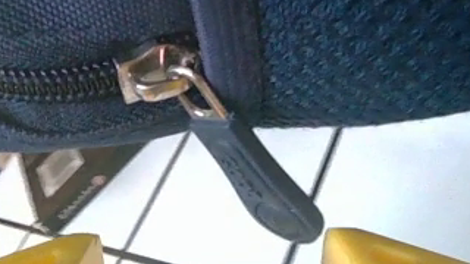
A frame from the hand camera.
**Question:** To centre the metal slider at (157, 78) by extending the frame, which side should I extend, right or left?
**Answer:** left

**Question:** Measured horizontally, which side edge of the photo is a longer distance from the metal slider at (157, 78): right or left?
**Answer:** right

